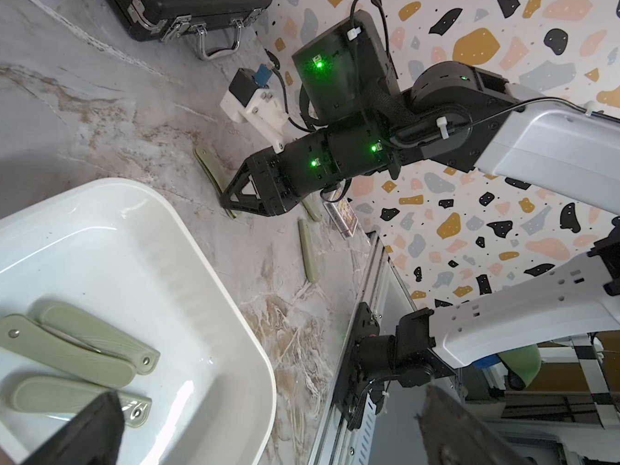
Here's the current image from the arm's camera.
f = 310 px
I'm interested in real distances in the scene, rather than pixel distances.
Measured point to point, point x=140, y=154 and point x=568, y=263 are 477 mm apart.
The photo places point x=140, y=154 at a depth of 308 mm.
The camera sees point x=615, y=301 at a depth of 338 mm.
